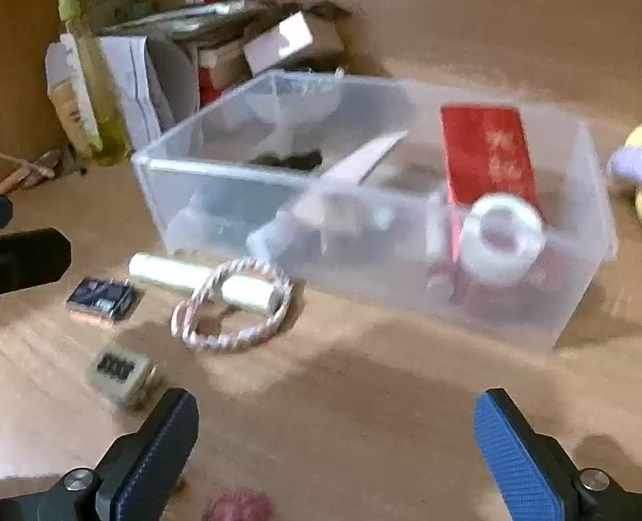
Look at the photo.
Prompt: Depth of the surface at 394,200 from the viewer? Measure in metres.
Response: It's 0.174 metres away.

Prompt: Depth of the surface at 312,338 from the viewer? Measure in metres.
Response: It's 0.215 metres away.

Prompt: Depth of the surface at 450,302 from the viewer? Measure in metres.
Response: It's 0.202 metres away.

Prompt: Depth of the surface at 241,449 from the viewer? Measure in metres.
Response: It's 0.169 metres away.

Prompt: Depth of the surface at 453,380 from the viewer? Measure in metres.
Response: It's 0.187 metres away.

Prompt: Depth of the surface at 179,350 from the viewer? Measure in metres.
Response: It's 0.215 metres away.

